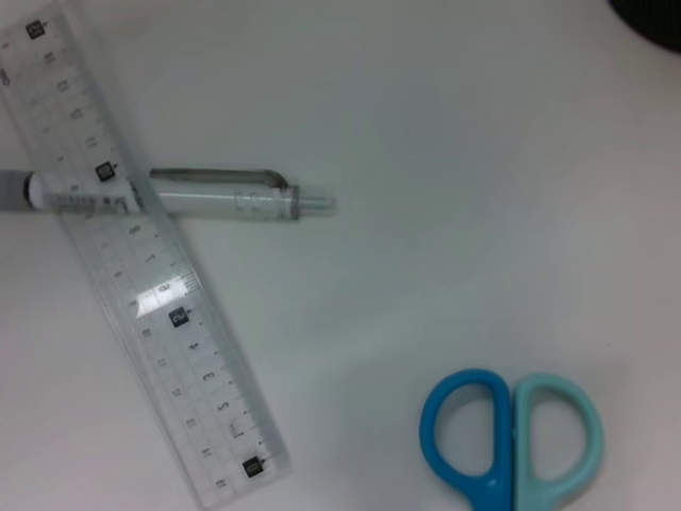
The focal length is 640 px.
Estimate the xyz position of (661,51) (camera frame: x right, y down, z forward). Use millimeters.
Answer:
(102, -67, 212)

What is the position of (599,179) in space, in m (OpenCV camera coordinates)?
(0.079, -0.025, 0.205)

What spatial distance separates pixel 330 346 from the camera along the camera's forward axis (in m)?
0.198

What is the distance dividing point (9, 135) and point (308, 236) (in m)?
0.104

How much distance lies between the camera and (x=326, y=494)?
191mm

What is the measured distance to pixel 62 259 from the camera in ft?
0.674

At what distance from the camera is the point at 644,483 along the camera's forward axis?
0.620ft

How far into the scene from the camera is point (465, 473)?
192mm

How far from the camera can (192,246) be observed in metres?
0.205

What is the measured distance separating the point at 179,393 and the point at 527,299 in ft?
0.361

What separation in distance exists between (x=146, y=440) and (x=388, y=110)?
128 millimetres

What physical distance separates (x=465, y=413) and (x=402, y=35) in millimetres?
124

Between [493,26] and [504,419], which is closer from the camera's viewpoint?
[504,419]

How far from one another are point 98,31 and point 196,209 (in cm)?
7.3

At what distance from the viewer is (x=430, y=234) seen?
8.01 inches

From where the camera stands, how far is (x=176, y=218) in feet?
0.678

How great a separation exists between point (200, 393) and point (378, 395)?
0.054 meters

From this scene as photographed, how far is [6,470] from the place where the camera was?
195mm

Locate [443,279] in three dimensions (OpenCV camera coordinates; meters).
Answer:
(0.030, 0.007, 0.201)
